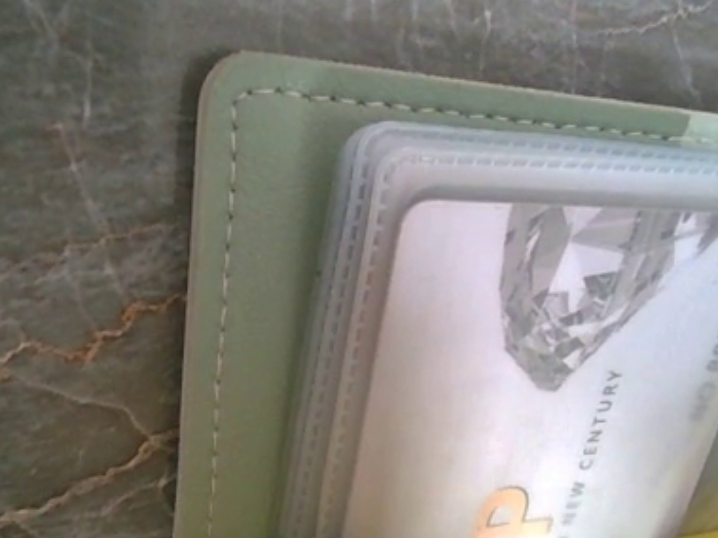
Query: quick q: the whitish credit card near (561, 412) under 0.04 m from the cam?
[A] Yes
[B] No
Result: B
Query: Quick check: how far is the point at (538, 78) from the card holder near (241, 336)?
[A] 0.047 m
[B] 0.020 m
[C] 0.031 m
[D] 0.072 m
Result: A
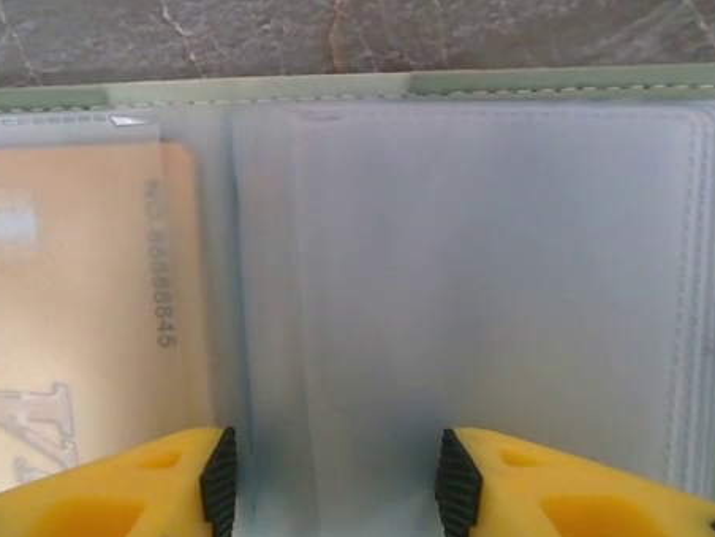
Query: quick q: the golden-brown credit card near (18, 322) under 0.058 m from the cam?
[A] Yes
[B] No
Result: B
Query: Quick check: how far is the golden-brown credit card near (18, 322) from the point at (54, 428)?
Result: 0.017 m
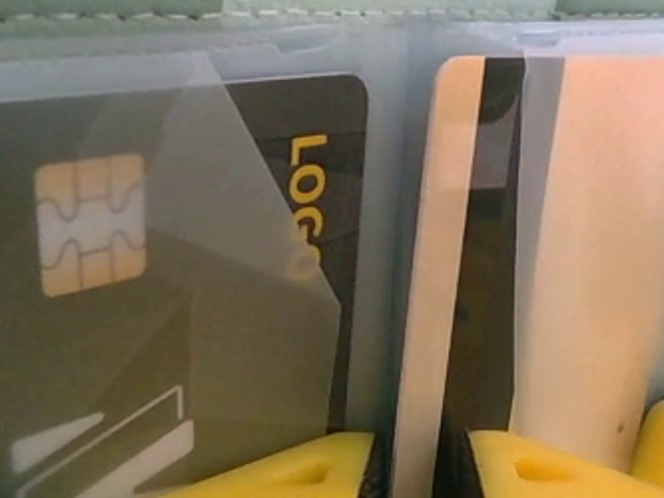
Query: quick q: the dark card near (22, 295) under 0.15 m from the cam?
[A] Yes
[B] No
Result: A
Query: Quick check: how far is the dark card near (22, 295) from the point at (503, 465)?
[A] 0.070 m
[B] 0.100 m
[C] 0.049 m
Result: C
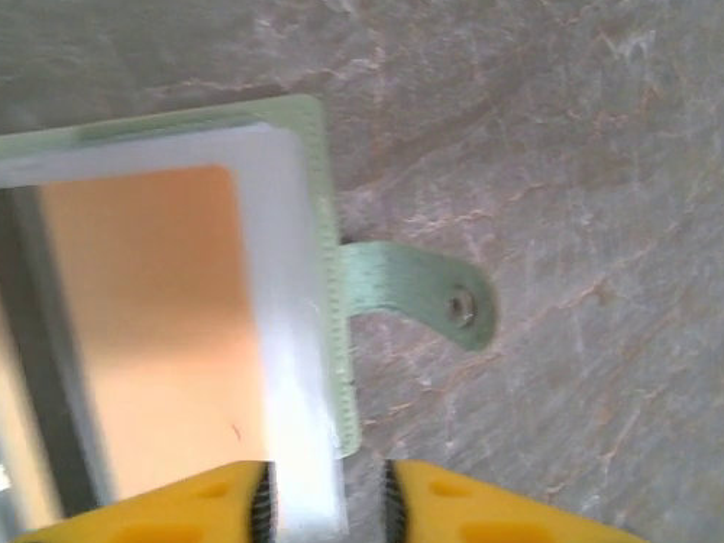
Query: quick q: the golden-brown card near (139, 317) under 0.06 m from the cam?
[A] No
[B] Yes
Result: A
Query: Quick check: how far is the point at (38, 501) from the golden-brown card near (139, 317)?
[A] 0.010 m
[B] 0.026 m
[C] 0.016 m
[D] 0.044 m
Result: D
